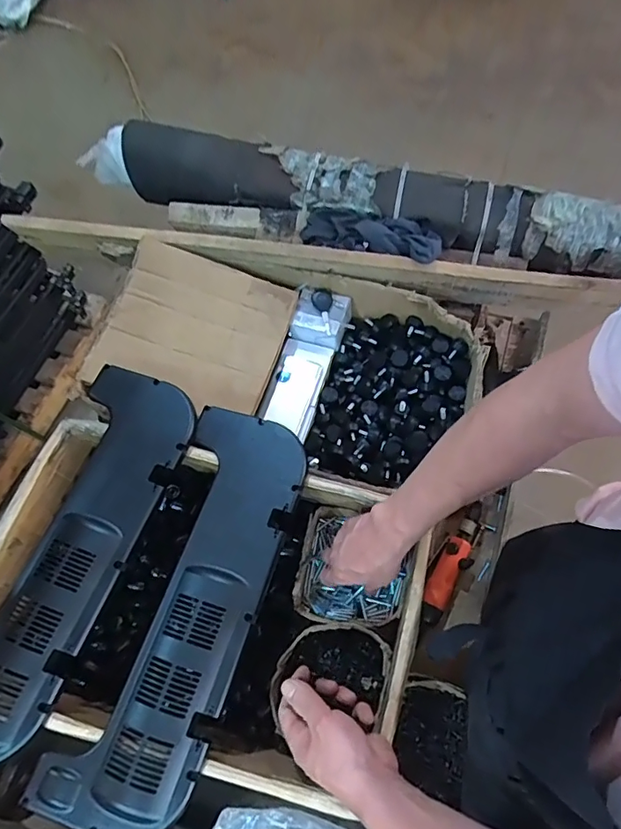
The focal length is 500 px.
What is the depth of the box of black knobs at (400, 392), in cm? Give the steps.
Edges: (393, 287), (393, 488)
True size ≈ 31.4 cm
Size in pixels = 488 - 287 = 201 px
Distance = focal length × true size / size in pixels = 500 × 31.4 / 201 = 78.1 cm
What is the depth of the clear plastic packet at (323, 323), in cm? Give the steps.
Edges: (296, 304), (350, 319)
True size ≈ 9.3 cm
Size in pixels = √((350 - 296)² + (319 - 304)²) = 56 px
Distance = focal length × true size / size in pixels = 500 × 9.3 / 56 = 83.0 cm
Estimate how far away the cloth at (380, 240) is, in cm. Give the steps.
Edges: (305, 223), (442, 245)
True size ≈ 22.2 cm
Size in pixels = √((442 - 305)² + (245 - 223)²) = 139 px
Distance = focal length × true size / size in pixels = 500 × 22.2 / 139 = 79.9 cm
